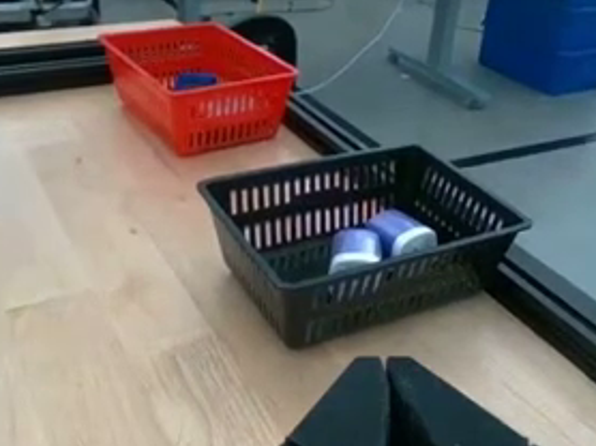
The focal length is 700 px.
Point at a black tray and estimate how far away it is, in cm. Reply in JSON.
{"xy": [284, 206], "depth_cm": 41.8}
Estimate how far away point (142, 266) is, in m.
0.408
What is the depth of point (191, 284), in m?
0.398
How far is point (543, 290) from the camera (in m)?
0.382
